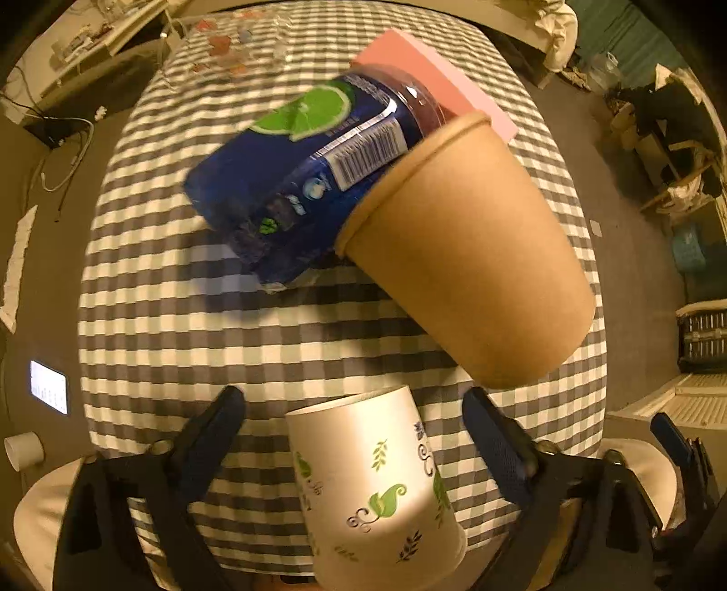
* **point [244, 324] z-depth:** 13.6 cm
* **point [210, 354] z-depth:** 13.2 cm
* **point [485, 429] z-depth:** 8.5 cm
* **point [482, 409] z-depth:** 8.9 cm
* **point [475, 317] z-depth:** 7.9 cm
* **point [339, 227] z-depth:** 10.1 cm
